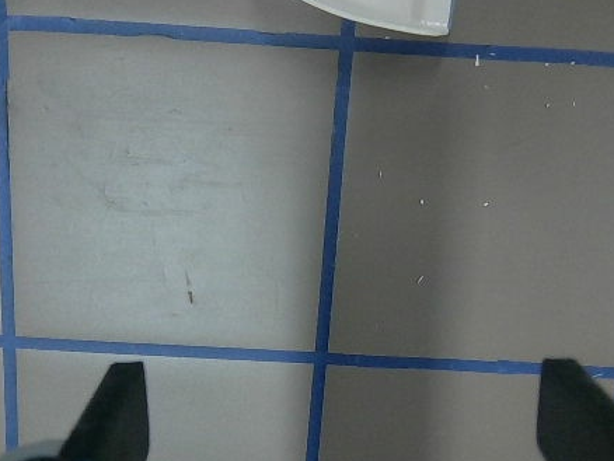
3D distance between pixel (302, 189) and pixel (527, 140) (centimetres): 16.6
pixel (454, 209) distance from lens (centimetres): 48.4
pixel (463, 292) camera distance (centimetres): 50.1
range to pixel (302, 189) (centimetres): 47.7
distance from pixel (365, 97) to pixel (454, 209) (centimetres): 10.6
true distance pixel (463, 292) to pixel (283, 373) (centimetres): 15.2
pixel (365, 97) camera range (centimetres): 46.0
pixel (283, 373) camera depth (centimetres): 51.6
